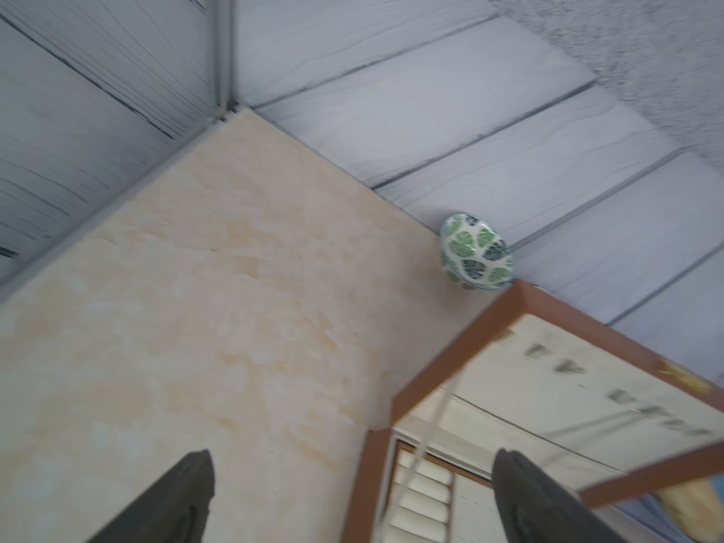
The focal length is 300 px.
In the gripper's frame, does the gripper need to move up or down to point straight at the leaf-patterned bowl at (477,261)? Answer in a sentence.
Move the gripper down.

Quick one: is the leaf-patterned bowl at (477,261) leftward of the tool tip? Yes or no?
No

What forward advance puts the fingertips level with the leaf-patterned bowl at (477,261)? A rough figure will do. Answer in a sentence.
That'd be 38 cm.

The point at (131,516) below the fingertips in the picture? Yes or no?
Yes.

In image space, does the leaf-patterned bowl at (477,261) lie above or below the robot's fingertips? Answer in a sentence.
In the shot, the leaf-patterned bowl at (477,261) is above the robot's fingertips.

